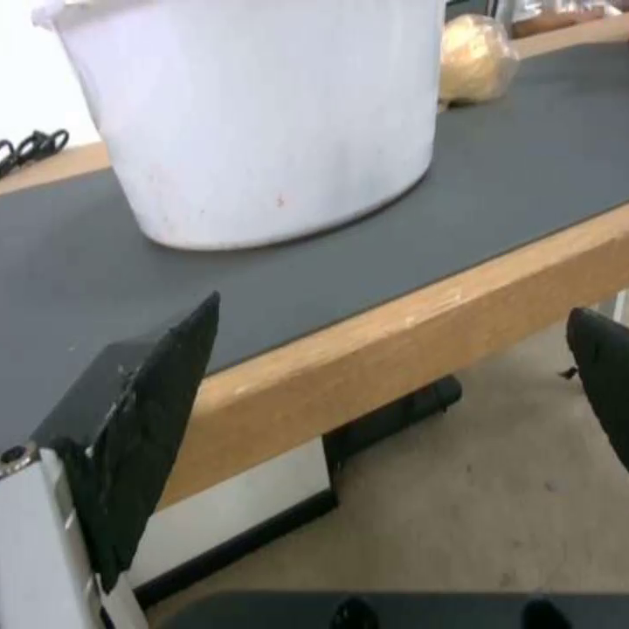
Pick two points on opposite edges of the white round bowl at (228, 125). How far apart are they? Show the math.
Real span: about 17.4 cm
Edges: (96, 125), (435, 125)
Span in pixels = 435 - 96 = 339 px
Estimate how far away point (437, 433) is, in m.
1.216
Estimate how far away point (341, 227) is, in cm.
21.8
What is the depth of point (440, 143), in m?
0.309
